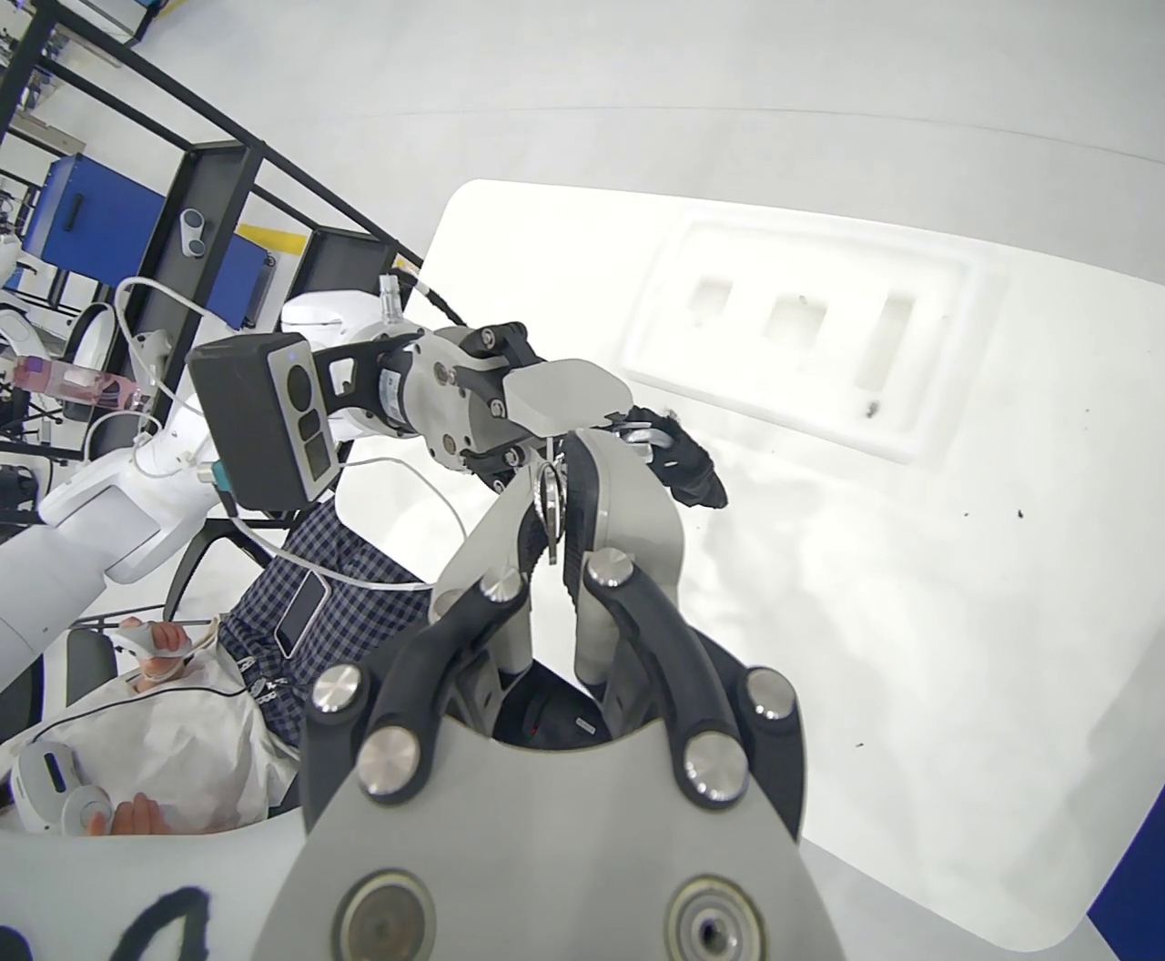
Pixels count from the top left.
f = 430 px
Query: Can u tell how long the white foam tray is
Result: About 324 mm, I think.
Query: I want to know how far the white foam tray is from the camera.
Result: The depth is 434 mm.
